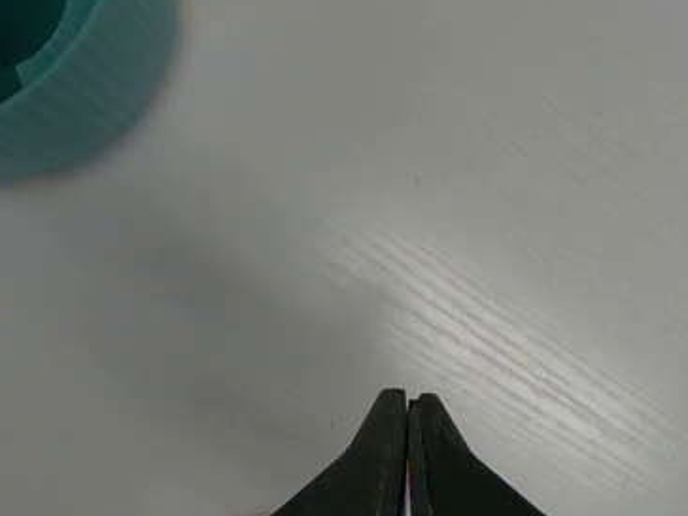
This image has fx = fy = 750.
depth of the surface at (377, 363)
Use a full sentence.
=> The estimated depth of the surface at (377, 363) from the camera is 31.0 cm.
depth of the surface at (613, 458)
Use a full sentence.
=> The estimated depth of the surface at (613, 458) from the camera is 30.4 cm.
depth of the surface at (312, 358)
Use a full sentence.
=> The estimated depth of the surface at (312, 358) from the camera is 31.1 cm.
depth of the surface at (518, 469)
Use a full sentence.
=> The estimated depth of the surface at (518, 469) from the camera is 30.5 cm.
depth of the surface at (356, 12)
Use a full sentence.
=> The estimated depth of the surface at (356, 12) from the camera is 32.0 cm.
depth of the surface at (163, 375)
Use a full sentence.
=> The estimated depth of the surface at (163, 375) from the camera is 31.2 cm.
